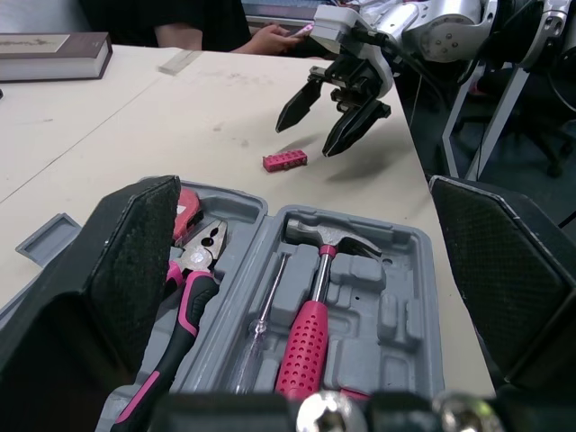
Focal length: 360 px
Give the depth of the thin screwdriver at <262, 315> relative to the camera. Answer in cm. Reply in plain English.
It's about 21 cm away.
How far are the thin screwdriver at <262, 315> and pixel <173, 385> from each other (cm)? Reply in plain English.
Best guess: 6 cm.
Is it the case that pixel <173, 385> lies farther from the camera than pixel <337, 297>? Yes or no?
No.
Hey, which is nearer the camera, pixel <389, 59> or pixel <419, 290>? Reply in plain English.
The closer one is pixel <419, 290>.
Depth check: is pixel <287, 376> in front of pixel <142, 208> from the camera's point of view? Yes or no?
No.
